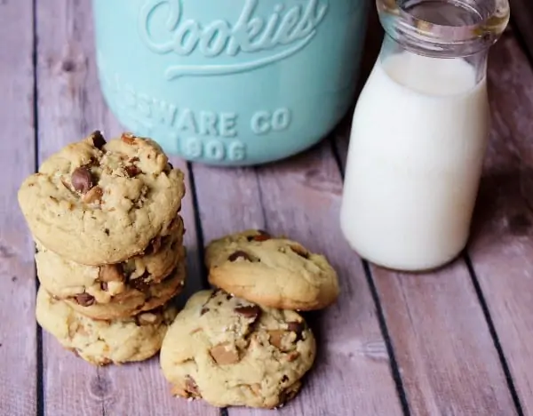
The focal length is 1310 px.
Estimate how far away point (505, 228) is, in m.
0.65
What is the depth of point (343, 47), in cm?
63.3
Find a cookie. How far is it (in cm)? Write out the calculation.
Location: (101, 199)
Endpoints: (25, 217), (181, 180)
Size in pixels = sqrt((181 - 25)**2 + (217 - 180)**2) = 160 px
Actual size ~ 6.6 cm
Distance from the camera = focal length * actual size / size in pixels = 1310 * 6.6 / 160 = 54.0 cm
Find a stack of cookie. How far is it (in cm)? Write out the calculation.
Location: (107, 245)
Endpoints: (99, 132), (111, 361)
Size in pixels = sqrt((111 - 99)**2 + (361 - 132)**2) = 229 px
Actual size ~ 9.5 cm
Distance from the camera = focal length * actual size / size in pixels = 1310 * 9.5 / 229 = 54.3 cm
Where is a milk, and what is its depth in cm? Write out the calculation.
Location: (414, 162)
Endpoints: (396, 268), (433, 59)
Size in pixels = sqrt((433 - 396)**2 + (268 - 59)**2) = 212 px
Actual size ~ 9.6 cm
Distance from the camera = focal length * actual size / size in pixels = 1310 * 9.6 / 212 = 59.3 cm
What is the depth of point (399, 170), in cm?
59.4
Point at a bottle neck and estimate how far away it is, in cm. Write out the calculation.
Location: (433, 60)
Endpoints: (380, 52), (486, 68)
Size in pixels = sqrt((486 - 380)**2 + (68 - 52)**2) = 107 px
Actual size ~ 4.7 cm
Distance from the camera = focal length * actual size / size in pixels = 1310 * 4.7 / 107 = 57.5 cm
